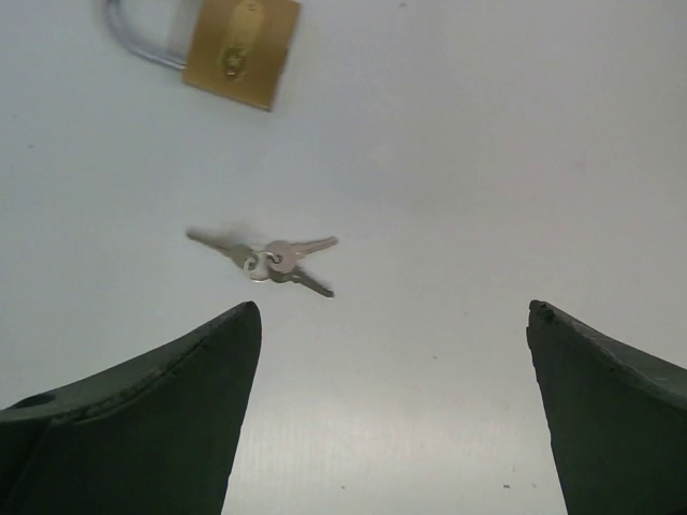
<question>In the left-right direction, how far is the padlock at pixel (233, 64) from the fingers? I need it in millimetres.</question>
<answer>91 millimetres to the left</answer>
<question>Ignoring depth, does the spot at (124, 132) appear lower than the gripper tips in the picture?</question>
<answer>no</answer>
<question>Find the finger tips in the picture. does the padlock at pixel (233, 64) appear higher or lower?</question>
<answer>higher</answer>
